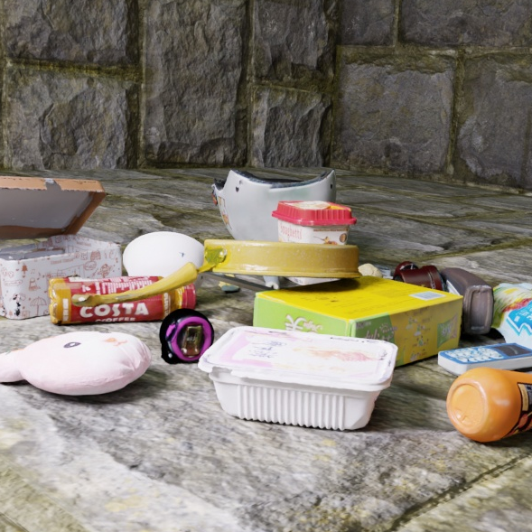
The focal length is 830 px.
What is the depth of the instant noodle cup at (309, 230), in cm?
134.8
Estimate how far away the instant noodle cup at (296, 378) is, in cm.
78.5
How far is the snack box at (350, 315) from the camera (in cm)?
98.8
